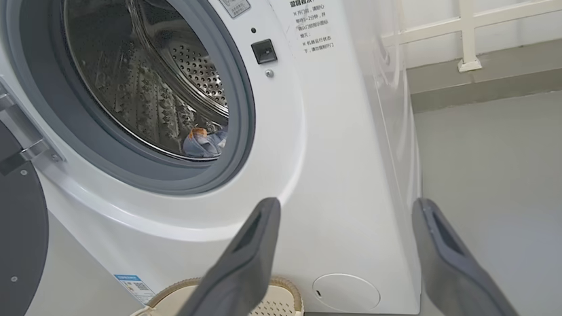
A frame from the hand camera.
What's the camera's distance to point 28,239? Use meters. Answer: Approx. 0.499 m
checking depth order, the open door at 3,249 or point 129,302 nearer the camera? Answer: The open door at 3,249
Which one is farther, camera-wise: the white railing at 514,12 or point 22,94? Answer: The white railing at 514,12
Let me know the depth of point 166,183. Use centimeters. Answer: Approx. 49.8 cm
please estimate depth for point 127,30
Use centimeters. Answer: Approx. 57.4 cm
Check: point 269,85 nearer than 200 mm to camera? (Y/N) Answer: N
